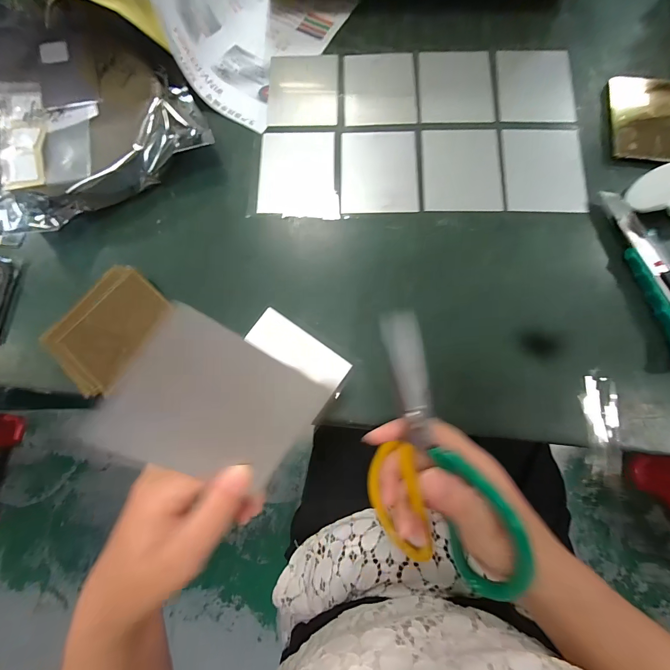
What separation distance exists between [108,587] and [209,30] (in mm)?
514

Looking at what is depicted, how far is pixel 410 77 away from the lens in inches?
14.07

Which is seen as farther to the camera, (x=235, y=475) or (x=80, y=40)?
(x=80, y=40)

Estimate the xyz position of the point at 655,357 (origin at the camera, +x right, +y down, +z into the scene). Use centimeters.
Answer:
(28.8, 2.0, 28.0)

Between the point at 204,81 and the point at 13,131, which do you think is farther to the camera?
the point at 204,81

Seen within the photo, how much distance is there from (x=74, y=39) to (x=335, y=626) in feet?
2.04

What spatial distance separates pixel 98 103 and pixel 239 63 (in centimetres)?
16.1

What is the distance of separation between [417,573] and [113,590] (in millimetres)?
253

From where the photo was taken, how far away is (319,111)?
1.160ft

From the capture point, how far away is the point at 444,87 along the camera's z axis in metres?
0.35

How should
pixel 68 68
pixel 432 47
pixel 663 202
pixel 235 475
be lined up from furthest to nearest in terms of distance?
1. pixel 432 47
2. pixel 68 68
3. pixel 663 202
4. pixel 235 475

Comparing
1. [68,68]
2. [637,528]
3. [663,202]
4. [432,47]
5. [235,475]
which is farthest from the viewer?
[637,528]

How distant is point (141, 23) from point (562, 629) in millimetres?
617

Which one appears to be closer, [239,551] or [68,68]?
[68,68]

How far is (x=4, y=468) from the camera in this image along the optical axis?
3.207ft

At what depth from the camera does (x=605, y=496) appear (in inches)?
36.48

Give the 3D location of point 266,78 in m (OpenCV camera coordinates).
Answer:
(-0.081, -0.300, 0.363)

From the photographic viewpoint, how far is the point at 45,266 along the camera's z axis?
32.2 cm

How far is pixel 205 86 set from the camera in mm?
351

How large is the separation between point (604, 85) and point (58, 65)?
58.2 cm

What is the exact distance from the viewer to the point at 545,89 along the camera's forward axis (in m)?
0.34

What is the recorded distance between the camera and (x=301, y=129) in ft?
1.15

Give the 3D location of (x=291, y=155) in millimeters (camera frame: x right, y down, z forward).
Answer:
(-48, -198, 343)
